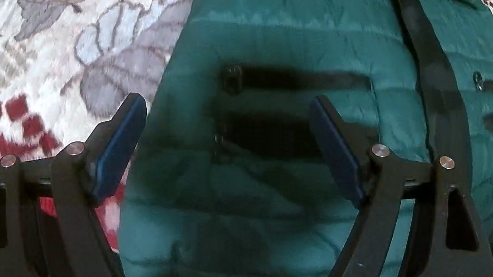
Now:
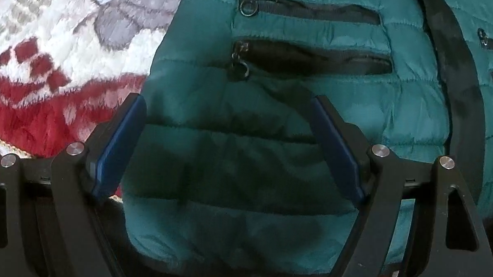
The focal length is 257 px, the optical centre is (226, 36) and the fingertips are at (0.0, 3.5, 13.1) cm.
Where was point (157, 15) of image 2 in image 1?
[141, 83]
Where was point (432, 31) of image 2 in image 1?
[424, 91]
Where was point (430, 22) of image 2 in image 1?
[423, 77]
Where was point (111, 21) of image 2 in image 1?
[96, 85]
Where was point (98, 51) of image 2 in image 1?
[86, 117]
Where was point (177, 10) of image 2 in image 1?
[161, 79]
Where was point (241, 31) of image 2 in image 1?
[224, 110]
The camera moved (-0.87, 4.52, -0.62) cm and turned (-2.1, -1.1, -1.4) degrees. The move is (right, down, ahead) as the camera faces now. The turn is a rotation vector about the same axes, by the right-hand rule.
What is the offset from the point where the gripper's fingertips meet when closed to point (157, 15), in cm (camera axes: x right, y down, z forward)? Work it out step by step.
In image 1: (141, 83)
Lens distortion: small
Without the rotation = (141, 83) rotated by (2.1, 1.1, 1.4) degrees = (146, 71)
Disparity in y = 71 - 15 = 56 px
Pixels from centre = 71 - 36 = 35 px
Depth = (focal length × move down - pixels from centre × move ahead) / disparity = (257 × 4.52 - 35 × (-0.62)) / 56 = (1161.64 - (-21.7)) / 56 = 1183.34 / 56 = 21.1 cm
Right of the camera = (x - centre x) × depth / focal length = (157 - 226) × 21.1 / 257 = -5.7 cm
Down from the camera = (y - centre y) × depth / focal length = (15 - 36) × 21.1 / 257 = -1.7 cm
Offset = (right, down, depth) - fingertips = (-5.7, -1.7, 21.1) - (0.0, 3.5, 13.1) = (-5.7, -5.2, 8.0) cm
Between the fingers? no
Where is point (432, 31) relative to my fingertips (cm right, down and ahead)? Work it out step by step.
In image 1: (424, 91)
Lens distortion: too large to triangulate
Estimated depth ≈ 15.5 cm
Right of the camera ≈ 16.3 cm
Down from the camera ≈ -0.4 cm
Offset = (right, down, depth) - fingertips = (16.3, -0.4, 15.5) - (0.0, 3.5, 13.1) = (16.3, -3.9, 2.4) cm
Between the fingers? no
